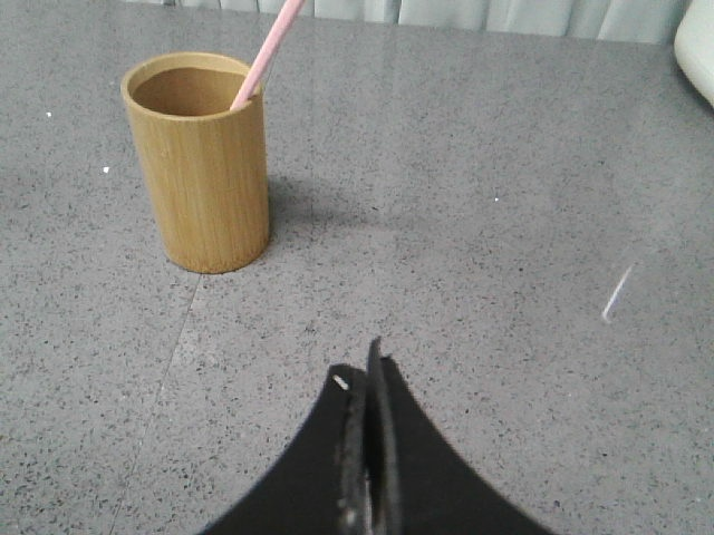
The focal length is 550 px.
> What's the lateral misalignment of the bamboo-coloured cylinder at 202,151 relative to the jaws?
Left by 0.093 meters
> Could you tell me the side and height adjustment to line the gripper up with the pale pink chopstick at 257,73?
Left by 0.059 meters and up by 0.058 meters
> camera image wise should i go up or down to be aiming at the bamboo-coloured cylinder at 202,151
Up
